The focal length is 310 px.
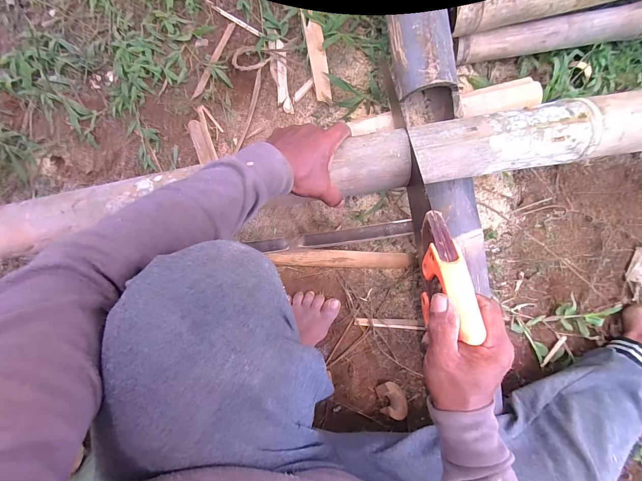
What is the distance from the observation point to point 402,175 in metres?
0.413

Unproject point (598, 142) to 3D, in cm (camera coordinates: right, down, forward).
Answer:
(35.8, -12.7, 39.6)

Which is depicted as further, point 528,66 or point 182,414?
point 528,66

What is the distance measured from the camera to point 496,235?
1.956 feet

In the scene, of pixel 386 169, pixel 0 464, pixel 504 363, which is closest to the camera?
pixel 0 464

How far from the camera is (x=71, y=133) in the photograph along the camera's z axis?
2.015 ft

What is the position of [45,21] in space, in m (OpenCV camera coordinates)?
(-0.565, -0.449, 0.629)

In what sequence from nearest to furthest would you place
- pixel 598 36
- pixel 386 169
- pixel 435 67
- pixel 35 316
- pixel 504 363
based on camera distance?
pixel 35 316 → pixel 504 363 → pixel 386 169 → pixel 435 67 → pixel 598 36

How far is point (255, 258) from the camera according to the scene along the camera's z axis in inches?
9.08

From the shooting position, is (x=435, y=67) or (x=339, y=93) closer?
(x=435, y=67)

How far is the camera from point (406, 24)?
48.8cm

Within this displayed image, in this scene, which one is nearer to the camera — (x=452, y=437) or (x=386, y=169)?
(x=452, y=437)

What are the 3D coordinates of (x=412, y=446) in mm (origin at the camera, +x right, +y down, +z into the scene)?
(125, 283, 421)

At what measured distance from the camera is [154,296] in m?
0.183

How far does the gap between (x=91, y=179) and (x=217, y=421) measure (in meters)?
0.621

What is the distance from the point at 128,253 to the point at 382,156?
30.3cm

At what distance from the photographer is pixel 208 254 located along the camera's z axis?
0.211 meters

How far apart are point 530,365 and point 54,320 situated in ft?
2.350

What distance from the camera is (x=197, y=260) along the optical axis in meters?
0.204

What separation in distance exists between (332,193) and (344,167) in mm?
38

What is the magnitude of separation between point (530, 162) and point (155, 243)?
45.8cm

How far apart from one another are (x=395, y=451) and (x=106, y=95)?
80.7 centimetres

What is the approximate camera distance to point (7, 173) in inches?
23.37
